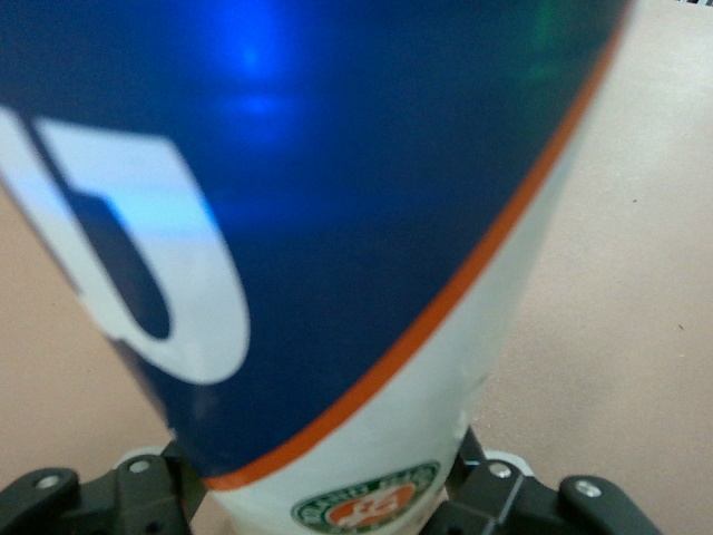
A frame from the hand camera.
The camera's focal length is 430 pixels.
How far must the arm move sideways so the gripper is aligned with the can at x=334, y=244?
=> It comes to 0.3 inches right.
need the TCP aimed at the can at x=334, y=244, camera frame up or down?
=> Move the hand up.
